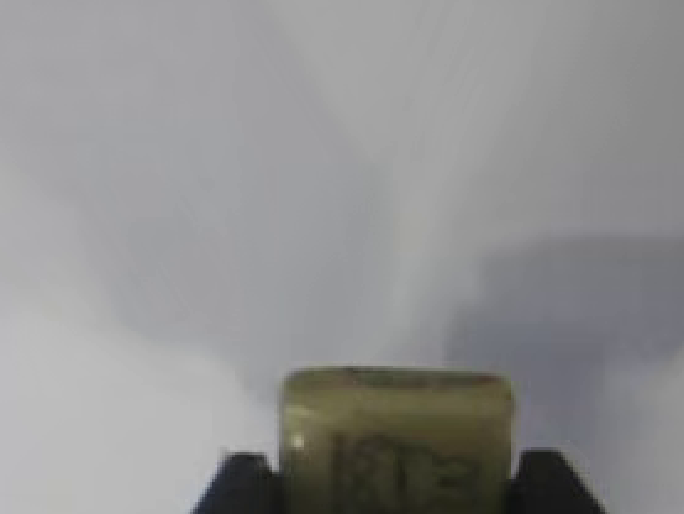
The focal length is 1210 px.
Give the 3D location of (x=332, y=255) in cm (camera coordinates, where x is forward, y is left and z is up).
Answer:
(13.7, 0.1, 0.0)

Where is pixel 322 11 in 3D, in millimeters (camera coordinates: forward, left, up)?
(130, 2, 26)

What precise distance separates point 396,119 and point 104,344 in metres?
0.044

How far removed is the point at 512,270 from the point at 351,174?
0.021 meters

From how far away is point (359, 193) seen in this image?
0.135m

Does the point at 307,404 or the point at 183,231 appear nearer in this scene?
the point at 307,404

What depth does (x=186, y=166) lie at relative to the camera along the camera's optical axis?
0.137 m

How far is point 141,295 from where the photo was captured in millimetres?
142

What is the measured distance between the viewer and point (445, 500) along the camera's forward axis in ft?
0.348

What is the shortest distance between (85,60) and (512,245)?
52 millimetres

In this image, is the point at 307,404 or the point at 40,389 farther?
the point at 40,389

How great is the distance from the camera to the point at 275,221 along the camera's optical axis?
13.7 cm

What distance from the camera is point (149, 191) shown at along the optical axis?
0.453ft

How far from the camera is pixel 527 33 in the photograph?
0.419 ft

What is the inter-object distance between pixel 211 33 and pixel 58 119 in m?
0.020

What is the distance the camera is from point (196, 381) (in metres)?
0.144

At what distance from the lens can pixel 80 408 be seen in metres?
0.146

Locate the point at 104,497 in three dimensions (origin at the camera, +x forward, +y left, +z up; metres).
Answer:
(0.149, 0.029, -0.029)

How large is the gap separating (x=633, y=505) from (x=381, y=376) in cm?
4.8
